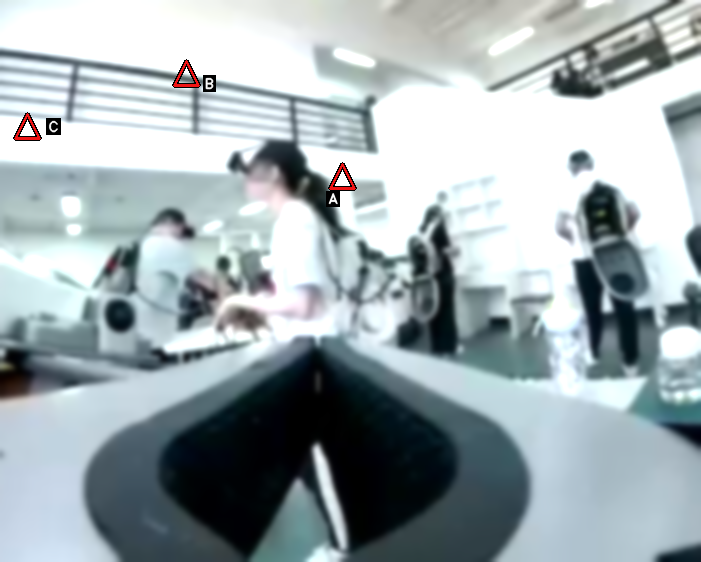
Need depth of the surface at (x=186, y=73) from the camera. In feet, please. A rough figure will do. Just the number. 13
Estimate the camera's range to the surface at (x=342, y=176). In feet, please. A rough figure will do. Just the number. 17
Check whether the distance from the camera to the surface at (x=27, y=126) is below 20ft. yes
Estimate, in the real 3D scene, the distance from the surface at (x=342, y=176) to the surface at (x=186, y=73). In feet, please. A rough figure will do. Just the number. 9
